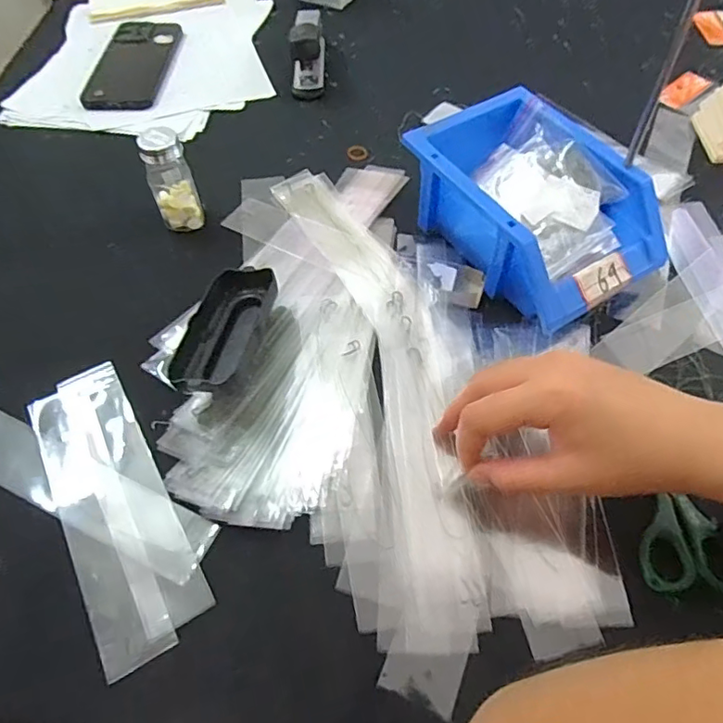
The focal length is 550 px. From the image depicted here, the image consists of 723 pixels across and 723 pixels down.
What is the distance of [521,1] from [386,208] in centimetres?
44.6

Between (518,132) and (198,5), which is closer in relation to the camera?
(518,132)

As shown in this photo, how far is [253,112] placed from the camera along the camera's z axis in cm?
57.0

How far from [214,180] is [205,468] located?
29.1 cm

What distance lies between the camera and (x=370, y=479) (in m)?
0.352

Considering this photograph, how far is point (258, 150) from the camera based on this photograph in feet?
1.765

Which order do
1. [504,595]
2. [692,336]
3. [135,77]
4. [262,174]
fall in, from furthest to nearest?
[135,77]
[262,174]
[692,336]
[504,595]

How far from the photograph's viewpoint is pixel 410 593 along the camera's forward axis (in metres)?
0.317

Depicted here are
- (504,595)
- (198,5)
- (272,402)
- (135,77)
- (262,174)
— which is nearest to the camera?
(504,595)

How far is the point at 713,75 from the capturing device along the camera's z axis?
0.599 m

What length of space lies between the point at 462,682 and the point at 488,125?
0.402 meters

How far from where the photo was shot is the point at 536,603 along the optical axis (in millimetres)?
312

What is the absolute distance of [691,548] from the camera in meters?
0.324

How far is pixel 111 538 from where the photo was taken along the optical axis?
1.087 feet

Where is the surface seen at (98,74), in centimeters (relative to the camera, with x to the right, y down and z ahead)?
(-27.8, -30.4, 58.1)

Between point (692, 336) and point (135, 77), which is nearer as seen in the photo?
point (692, 336)

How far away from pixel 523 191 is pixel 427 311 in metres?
0.126

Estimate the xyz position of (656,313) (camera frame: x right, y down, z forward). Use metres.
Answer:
(0.228, -0.037, 0.424)

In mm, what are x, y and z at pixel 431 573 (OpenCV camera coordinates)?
(41, 125, 323)

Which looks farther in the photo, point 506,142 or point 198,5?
point 198,5

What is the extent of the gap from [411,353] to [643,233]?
0.641 ft

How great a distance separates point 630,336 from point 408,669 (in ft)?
0.925

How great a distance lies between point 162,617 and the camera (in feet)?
1.004
